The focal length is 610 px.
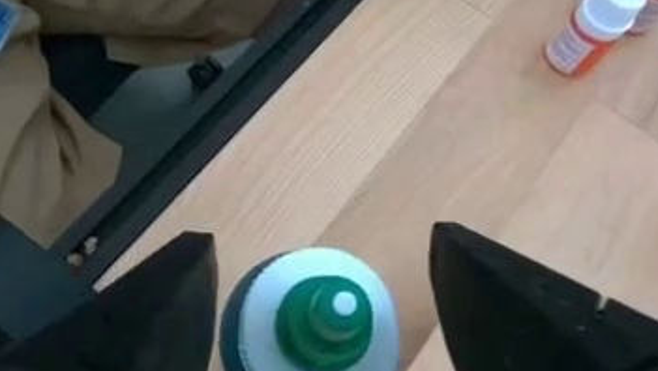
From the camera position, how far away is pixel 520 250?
0.212m

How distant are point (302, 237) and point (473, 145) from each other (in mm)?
70

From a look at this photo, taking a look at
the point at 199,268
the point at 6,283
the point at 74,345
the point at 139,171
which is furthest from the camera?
the point at 139,171

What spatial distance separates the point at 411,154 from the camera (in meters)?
0.219

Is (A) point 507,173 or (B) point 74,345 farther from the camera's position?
(A) point 507,173

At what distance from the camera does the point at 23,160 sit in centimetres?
40.8

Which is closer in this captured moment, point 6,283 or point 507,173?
point 6,283

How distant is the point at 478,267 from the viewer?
0.301 feet

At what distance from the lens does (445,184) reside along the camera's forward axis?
216mm

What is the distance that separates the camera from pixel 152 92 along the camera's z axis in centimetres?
89.7

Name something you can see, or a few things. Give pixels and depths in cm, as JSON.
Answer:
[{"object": "green-capped bottle", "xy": [310, 330], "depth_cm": 9.8}]

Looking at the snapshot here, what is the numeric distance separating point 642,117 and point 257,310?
7.55 inches

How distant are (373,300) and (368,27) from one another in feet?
0.503

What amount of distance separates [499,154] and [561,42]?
4.9cm

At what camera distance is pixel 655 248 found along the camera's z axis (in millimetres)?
219

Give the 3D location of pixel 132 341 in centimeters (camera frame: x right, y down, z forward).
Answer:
(-2.1, 1.7, 6.5)

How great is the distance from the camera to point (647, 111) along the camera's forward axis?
0.782 feet

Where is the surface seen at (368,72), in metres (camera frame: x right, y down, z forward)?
(0.014, -0.042, 0.228)
